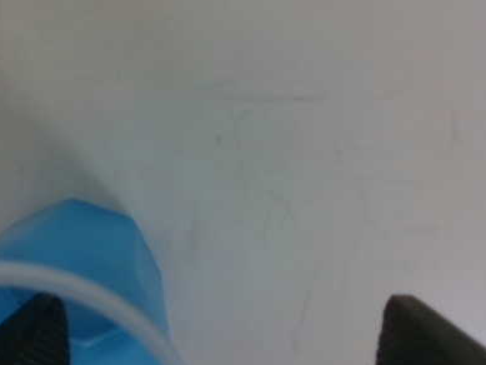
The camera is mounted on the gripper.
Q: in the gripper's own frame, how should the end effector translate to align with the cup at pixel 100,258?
Left: 31 millimeters / up: 0 millimeters
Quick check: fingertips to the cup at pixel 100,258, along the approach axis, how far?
37 millimeters
